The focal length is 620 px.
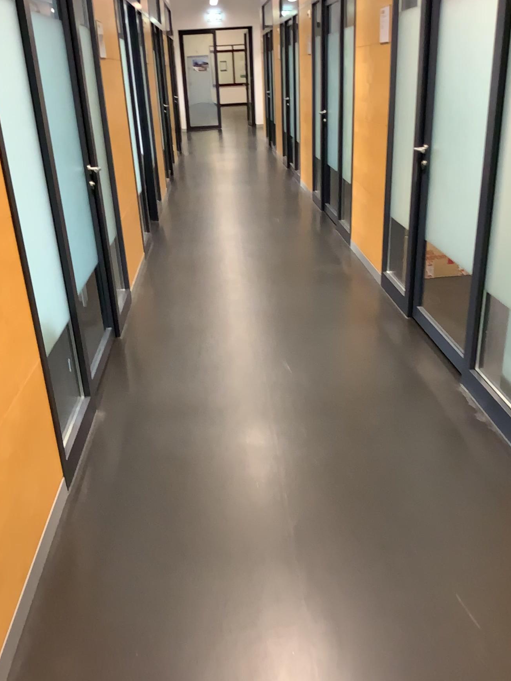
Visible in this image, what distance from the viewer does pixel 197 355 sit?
140 inches

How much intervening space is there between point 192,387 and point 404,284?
169cm

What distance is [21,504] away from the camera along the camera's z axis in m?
1.89

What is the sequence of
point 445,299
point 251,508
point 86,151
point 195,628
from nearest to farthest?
point 195,628 → point 251,508 → point 86,151 → point 445,299

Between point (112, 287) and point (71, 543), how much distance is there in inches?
84.4

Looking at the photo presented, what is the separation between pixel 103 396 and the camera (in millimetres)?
3144

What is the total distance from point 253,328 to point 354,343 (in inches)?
25.1

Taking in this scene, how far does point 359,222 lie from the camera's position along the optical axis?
15.7ft

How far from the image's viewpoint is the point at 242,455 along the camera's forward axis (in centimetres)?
262

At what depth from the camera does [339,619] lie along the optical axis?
1.81m

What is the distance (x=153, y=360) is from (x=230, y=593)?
1.79 meters

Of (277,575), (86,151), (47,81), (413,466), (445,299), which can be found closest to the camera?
(277,575)

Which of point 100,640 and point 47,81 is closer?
point 100,640

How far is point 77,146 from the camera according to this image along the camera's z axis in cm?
338

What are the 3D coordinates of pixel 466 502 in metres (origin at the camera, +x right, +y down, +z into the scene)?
(0.76, 0.58, 2.27)

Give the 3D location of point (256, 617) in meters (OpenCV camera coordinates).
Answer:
(0.00, 0.81, 1.83)

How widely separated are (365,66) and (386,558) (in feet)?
12.3

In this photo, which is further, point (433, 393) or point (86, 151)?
point (86, 151)

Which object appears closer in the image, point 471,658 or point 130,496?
point 471,658

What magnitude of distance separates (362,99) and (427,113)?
1.13 metres

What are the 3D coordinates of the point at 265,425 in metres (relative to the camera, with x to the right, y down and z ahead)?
(0.05, 0.38, 2.82)

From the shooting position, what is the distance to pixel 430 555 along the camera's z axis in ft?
6.69

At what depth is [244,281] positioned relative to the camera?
185 inches
